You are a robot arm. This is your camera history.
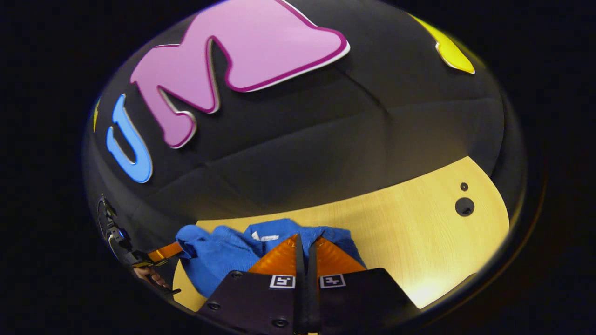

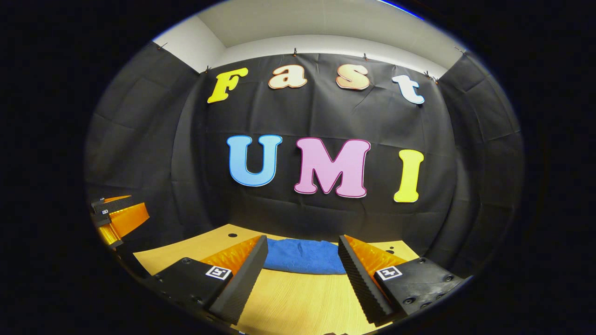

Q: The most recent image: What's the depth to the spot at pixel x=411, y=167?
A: Maybe 62.2 cm.
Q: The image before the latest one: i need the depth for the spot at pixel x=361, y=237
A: Looks like 24.6 cm.
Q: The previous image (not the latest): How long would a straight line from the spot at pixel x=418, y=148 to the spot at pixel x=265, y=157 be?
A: The distance is about 30.6 cm.
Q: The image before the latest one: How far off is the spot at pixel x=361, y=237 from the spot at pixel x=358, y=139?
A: About 20.7 cm, straight-line.
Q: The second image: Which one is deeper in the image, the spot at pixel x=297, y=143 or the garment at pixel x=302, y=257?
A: The spot at pixel x=297, y=143.
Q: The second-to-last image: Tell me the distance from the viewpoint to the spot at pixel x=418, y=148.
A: It's roughly 22.8 cm from the lens.
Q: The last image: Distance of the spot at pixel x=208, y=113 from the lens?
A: 82.8 cm, roughly.
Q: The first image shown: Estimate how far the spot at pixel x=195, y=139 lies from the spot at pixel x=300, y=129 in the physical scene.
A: roughly 19.1 cm
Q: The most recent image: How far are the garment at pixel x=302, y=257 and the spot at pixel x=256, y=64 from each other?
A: They're about 132.5 cm apart.
